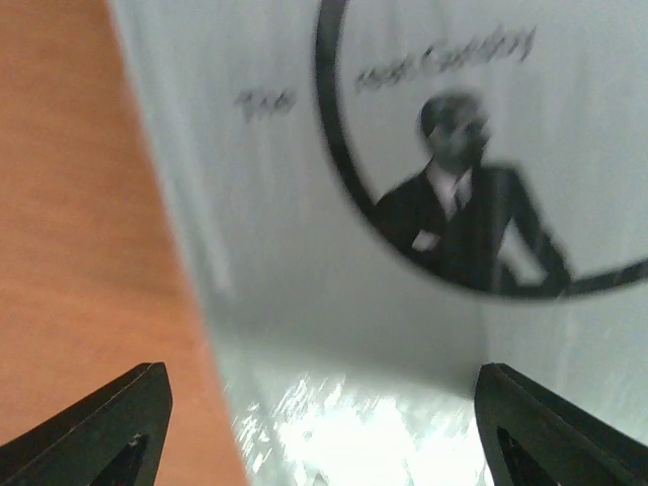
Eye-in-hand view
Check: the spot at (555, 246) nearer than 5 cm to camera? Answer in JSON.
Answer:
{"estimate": false}
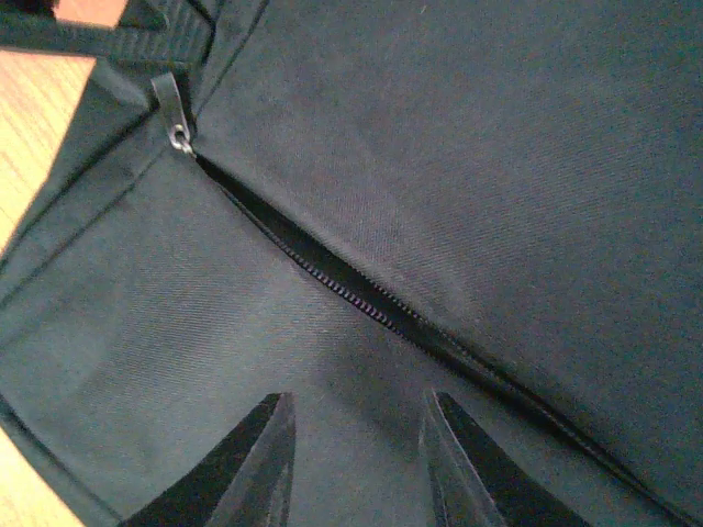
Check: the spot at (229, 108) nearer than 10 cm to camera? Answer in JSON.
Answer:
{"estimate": false}
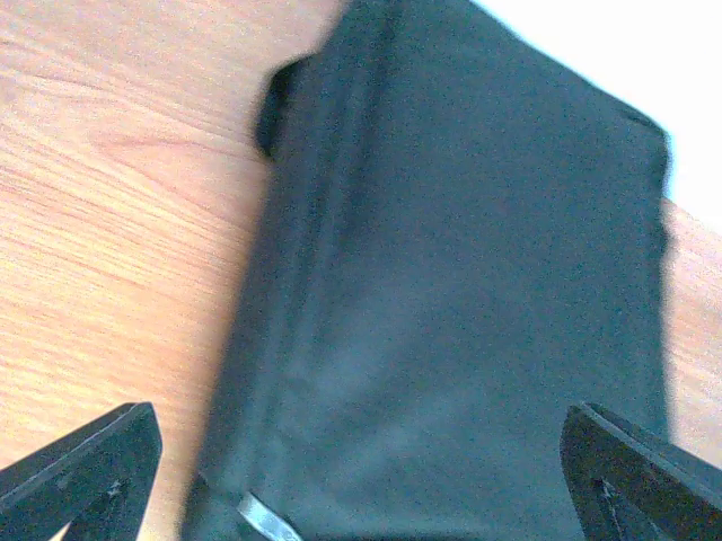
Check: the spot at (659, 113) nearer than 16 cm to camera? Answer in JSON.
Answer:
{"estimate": false}
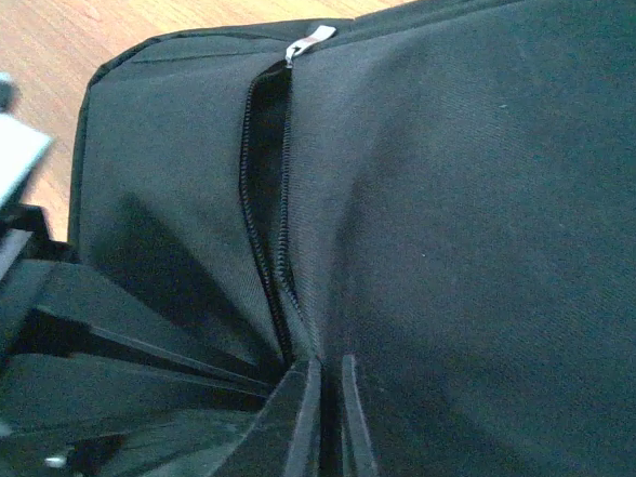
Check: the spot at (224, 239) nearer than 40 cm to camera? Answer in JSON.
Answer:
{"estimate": true}
